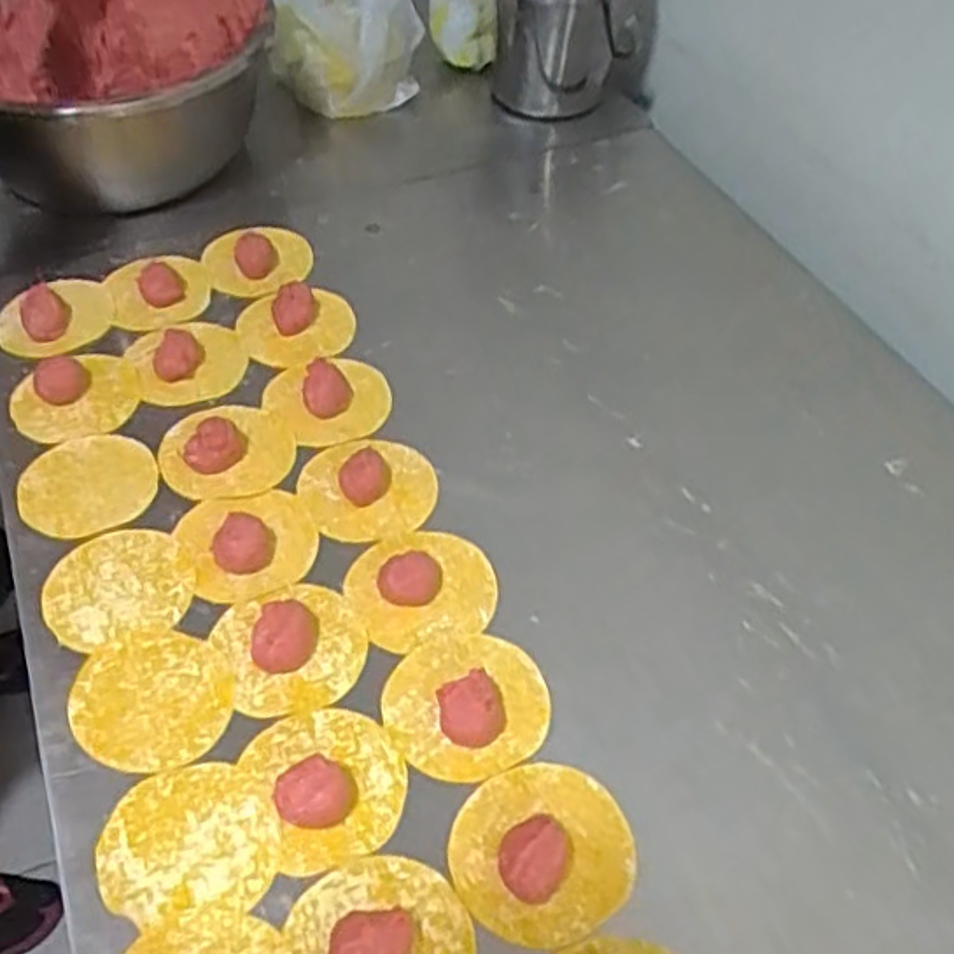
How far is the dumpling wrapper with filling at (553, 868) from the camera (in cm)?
45.8
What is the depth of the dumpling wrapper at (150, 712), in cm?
52.9
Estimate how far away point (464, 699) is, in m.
0.500
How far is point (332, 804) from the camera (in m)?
0.475
